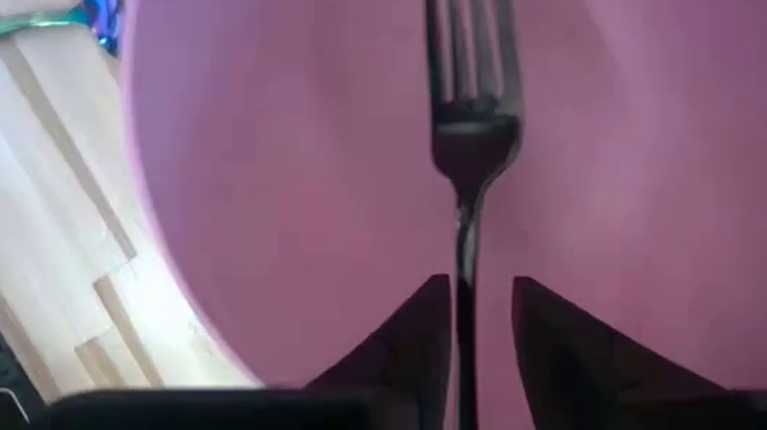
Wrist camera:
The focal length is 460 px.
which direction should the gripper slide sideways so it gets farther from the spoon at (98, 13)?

right

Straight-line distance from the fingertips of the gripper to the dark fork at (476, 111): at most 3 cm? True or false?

false

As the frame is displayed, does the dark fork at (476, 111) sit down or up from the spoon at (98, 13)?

down

